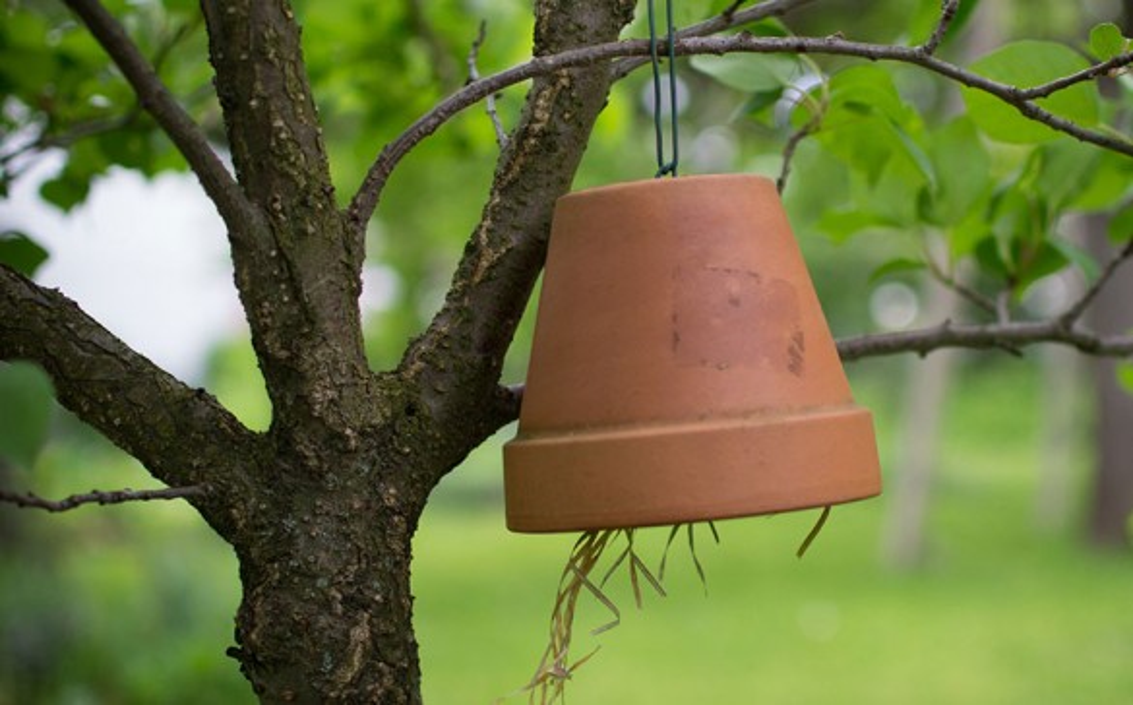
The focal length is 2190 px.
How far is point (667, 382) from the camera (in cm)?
88.2
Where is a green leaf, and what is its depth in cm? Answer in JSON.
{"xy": [1025, 76], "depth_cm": 96.3}
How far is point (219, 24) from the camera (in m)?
0.858
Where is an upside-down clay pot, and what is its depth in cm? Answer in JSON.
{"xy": [682, 367], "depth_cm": 88.4}
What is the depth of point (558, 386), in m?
0.905
